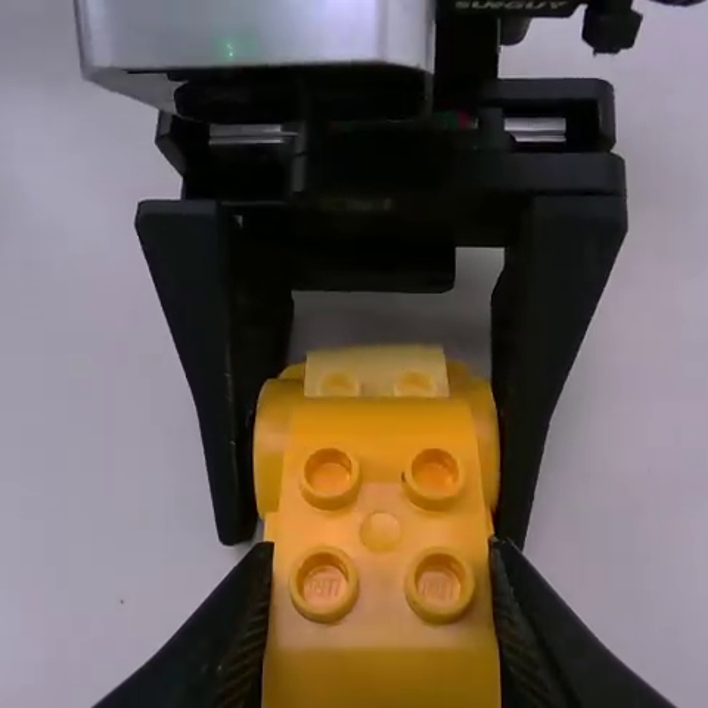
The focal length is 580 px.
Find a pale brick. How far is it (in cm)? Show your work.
Location: (375, 368)
Edge pixels: (304, 370), (447, 370)
Span in the image = 447 - 304 = 143 px
Physical span ≈ 2.9 cm
Distance from the camera = focal length · physical span / span in the image = 580 · 2.9 / 143 = 11.8 cm
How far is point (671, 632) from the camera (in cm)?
13.0
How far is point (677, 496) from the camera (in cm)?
14.8
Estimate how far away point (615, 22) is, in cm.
11.1
